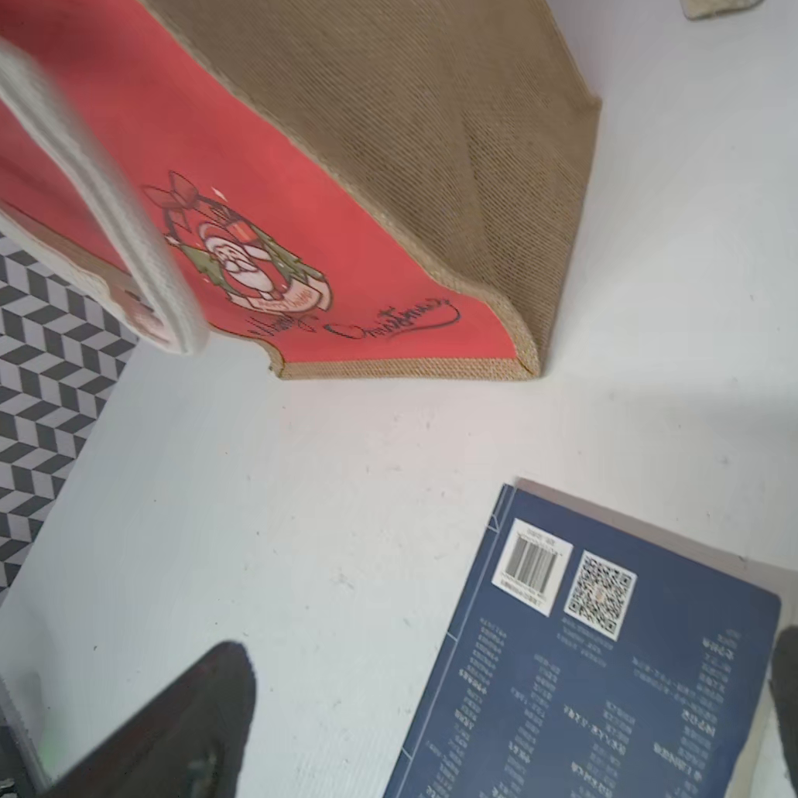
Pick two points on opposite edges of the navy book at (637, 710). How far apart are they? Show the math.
True size ≈ 12.5 cm
Edges: (442, 644), (757, 751)
Size in the image = √((757 - 442)² + (751 - 644)²) = 333 px
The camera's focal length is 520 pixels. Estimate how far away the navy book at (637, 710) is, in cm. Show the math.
Depth = focal length × true size / size in the image = 520 × 12.5 / 333 = 19.5 cm
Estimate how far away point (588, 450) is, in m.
0.24
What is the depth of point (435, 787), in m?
0.21
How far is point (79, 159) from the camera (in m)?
0.15
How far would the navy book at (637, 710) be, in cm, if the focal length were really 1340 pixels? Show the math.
Depth = focal length × true size / size in the image = 1340 × 12.5 / 333 = 50.3 cm
